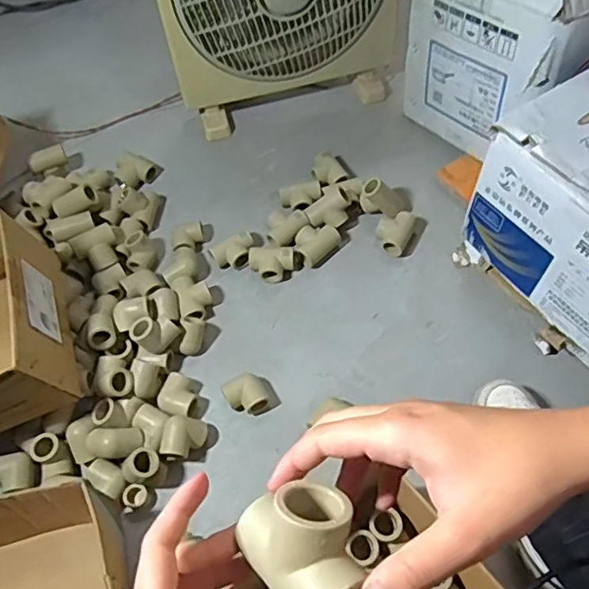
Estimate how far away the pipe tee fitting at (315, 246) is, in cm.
84.3
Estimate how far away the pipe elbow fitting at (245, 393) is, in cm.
70.9
